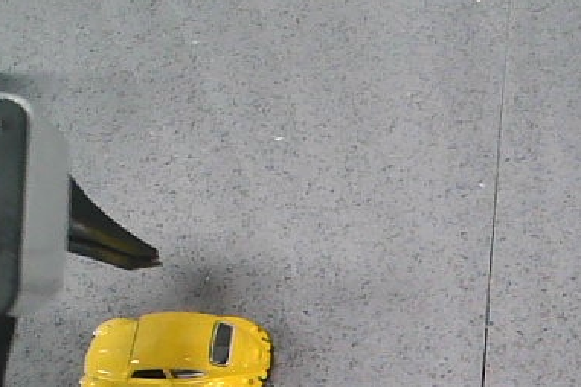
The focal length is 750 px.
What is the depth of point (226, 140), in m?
0.534
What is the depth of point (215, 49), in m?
0.586
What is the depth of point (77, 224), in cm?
34.4
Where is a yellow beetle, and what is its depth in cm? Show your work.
Pixel: (159, 354)
Endpoints: (86, 353), (271, 359)
Size in pixels = √((271 − 86)² + (359 − 353)²) = 185 px
True size ≈ 10.3 cm
Depth = focal length × true size ÷ size in pixels = 750 × 10.3 ÷ 185 = 41.8 cm
